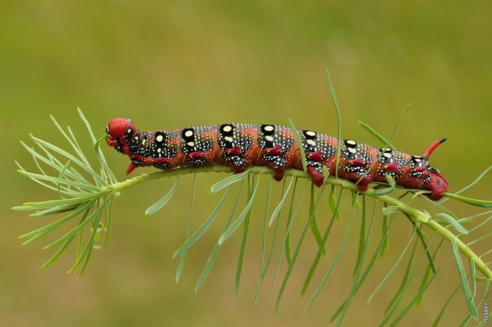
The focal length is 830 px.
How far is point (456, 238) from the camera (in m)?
0.17
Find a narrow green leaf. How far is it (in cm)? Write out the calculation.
Position in the image: (263, 243)
Endpoints: (255, 304), (272, 178)
Size in pixels = √((272 - 255)² + (304 - 178)²) = 127 px
Actual size ≈ 2.7 cm
Distance from the camera = focal length · actual size / size in pixels = 830 · 2.7 / 127 = 17.6 cm
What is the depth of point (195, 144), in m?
0.20
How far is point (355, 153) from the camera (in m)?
0.20
